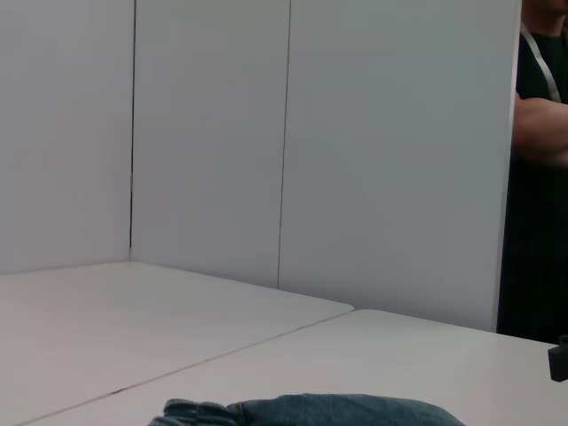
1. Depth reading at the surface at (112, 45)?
113.9 centimeters
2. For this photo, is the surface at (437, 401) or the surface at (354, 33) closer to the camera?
the surface at (437, 401)
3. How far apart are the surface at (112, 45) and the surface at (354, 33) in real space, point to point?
53.2 centimeters
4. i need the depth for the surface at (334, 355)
61.9 centimeters
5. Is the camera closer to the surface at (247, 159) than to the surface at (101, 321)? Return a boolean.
false
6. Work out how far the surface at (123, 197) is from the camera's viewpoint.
118.7 centimeters
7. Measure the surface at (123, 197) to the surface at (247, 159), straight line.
32.5 centimeters
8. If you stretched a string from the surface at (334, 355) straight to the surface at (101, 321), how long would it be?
32.2 centimeters
